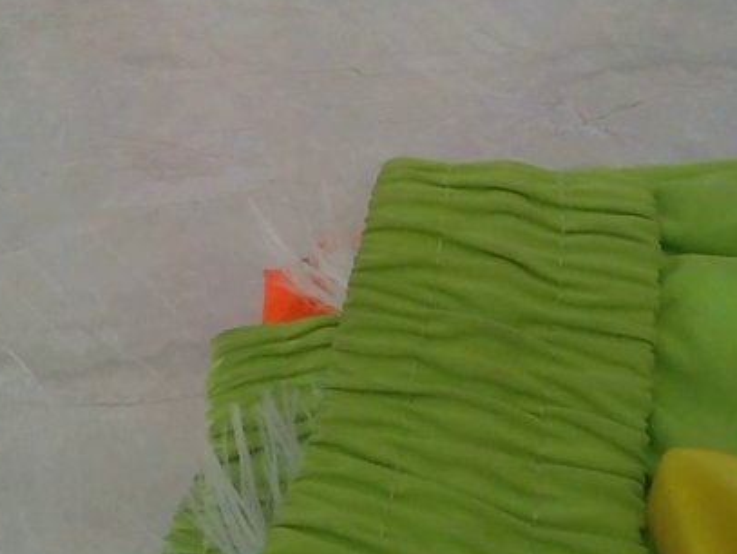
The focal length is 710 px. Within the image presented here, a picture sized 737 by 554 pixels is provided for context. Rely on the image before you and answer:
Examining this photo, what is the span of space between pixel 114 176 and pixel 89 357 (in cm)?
7.7

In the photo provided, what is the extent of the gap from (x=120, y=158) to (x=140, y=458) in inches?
4.76

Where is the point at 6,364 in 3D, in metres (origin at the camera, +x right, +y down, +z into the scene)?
(-0.108, 0.026, 0.202)

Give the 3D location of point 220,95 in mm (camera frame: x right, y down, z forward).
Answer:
(-59, -73, 275)

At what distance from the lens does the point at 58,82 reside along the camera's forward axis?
0.943 ft

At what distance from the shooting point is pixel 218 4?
31.7 cm

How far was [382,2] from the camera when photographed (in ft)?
1.013

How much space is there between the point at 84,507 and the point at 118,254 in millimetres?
84

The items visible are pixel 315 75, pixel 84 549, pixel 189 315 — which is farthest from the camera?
pixel 315 75

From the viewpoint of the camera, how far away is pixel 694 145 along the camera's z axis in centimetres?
24.4

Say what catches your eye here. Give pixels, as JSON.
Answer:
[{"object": "orange shorts", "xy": [292, 297]}, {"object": "lime green shorts", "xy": [509, 386]}]

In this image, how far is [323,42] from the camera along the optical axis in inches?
11.54

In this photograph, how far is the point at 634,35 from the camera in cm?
28.3

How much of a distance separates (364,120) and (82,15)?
16.2 cm

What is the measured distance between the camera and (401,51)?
0.286 metres

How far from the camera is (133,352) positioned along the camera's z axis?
0.669ft

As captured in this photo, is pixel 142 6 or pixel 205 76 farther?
pixel 142 6

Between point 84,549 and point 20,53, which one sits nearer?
point 84,549
